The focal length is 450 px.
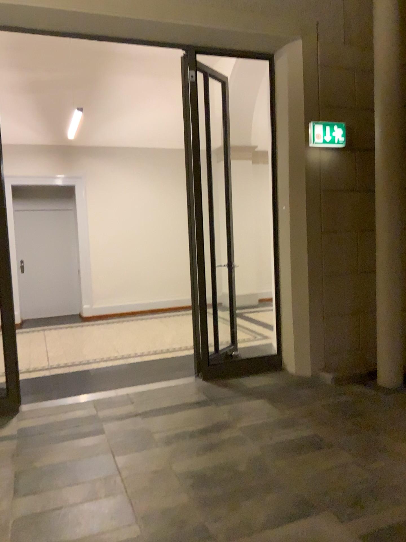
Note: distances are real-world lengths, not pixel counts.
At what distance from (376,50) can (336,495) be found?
342cm

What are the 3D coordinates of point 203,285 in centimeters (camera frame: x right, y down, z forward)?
(1, 20, 433)

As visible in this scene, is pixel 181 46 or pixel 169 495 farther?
pixel 181 46

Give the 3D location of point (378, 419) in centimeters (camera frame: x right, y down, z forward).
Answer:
(129, 113, 330)

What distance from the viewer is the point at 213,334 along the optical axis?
4.49 meters

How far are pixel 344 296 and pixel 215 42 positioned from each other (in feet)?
8.76

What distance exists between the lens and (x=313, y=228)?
4.30 meters

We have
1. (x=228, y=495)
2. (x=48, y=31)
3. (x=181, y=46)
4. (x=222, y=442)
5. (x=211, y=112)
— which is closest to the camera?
(x=228, y=495)

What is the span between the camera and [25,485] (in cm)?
260

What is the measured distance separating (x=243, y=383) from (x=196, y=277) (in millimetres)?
1076

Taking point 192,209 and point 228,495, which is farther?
point 192,209

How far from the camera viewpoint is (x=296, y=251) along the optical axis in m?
4.32

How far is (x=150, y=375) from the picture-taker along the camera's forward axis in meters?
4.42

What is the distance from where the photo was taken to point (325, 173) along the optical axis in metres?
4.29

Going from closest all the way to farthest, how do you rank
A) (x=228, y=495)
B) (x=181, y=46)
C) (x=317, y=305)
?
(x=228, y=495)
(x=181, y=46)
(x=317, y=305)

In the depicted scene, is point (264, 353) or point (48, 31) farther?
point (264, 353)

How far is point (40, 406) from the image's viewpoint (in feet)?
12.4

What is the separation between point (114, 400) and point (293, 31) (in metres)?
3.67

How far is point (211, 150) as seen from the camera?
15.4ft

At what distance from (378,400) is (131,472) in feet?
6.91

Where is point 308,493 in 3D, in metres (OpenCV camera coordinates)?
(0.57, 1.22, 2.42)

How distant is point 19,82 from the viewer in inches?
161

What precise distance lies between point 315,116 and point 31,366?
3822 mm
